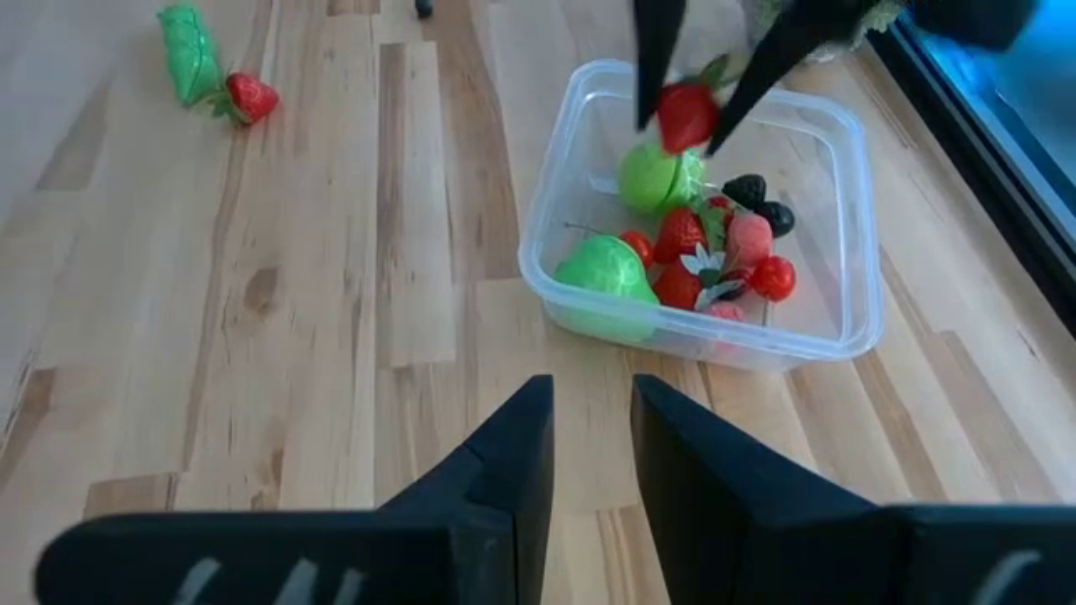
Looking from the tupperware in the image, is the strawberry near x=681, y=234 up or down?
up
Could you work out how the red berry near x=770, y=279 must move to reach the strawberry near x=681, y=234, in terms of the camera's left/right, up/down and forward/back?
0.051 meters to the left, then 0.026 meters up, then 0.001 meters forward
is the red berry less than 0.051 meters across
yes
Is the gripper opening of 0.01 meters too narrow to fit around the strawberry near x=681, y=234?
yes
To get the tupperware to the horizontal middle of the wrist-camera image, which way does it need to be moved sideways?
left
